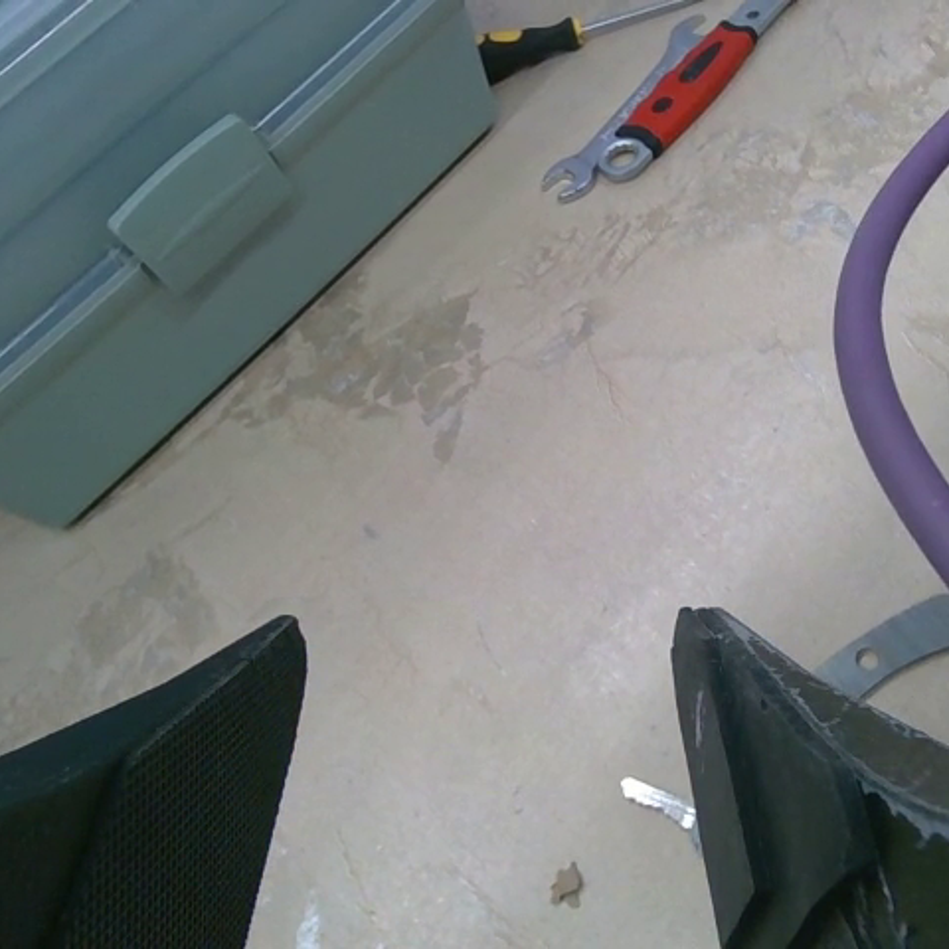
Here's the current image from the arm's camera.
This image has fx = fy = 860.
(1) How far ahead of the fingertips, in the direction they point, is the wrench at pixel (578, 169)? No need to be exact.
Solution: 42 centimetres.
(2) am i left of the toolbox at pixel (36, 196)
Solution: no
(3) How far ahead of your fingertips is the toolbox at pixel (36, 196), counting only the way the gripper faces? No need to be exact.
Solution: The toolbox at pixel (36, 196): 30 centimetres.
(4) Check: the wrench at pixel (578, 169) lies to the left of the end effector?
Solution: no
